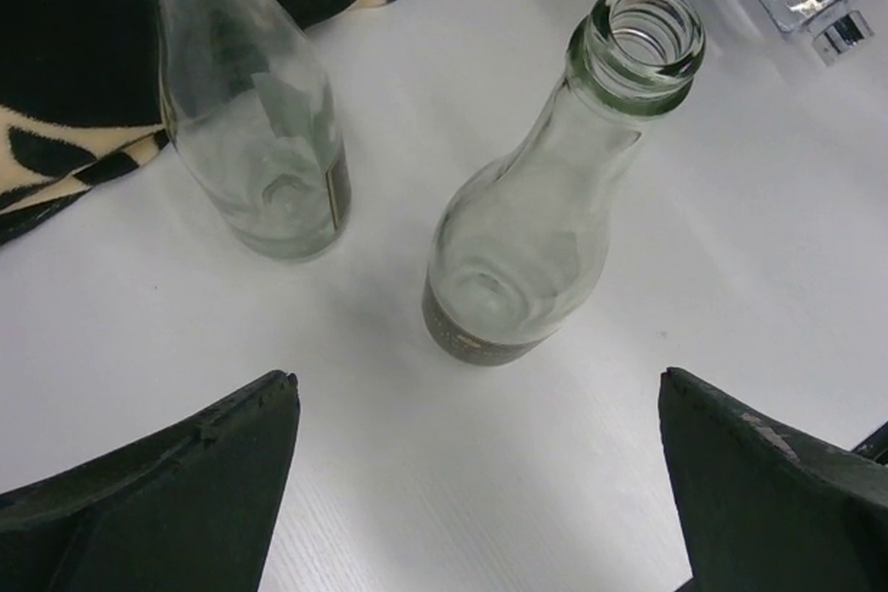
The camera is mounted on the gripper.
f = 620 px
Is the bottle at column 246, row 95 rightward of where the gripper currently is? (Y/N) N.
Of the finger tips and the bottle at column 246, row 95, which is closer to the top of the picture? The bottle at column 246, row 95 is closer to the top edge than the finger tips.
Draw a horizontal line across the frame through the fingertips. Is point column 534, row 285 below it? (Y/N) N.
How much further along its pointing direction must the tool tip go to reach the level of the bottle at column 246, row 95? Along the tool axis, the bottle at column 246, row 95 sits beyond the tool tip by 14.7 centimetres.
